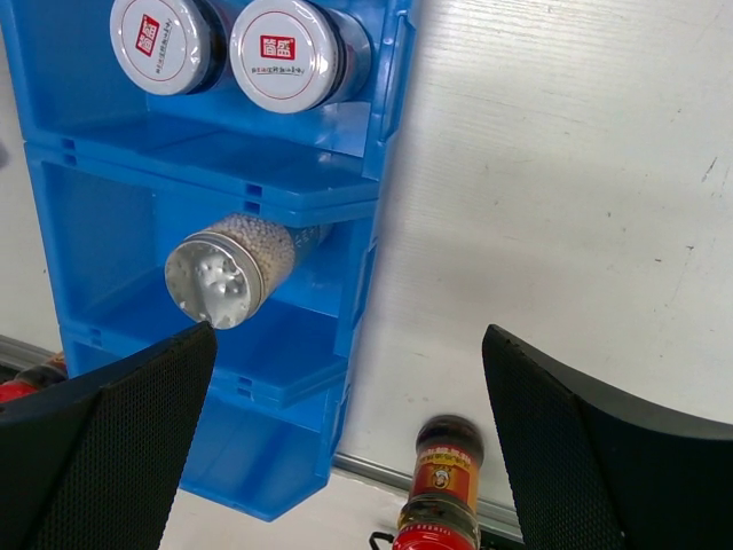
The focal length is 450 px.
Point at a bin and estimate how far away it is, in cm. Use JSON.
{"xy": [171, 171], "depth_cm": 28.2}
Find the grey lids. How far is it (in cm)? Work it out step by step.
Location: (288, 52)
Endpoints: (229, 56), (343, 56)
Span in the image = 343 − 229 = 114 px
Real span ≈ 6.5 cm
Distance = focal length × real span / span in the image = 450 × 6.5 / 114 = 25.7 cm
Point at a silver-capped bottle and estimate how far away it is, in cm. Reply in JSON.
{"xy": [218, 281], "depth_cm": 25.3}
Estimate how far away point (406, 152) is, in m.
0.350
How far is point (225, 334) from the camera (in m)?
0.381
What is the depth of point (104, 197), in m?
0.365
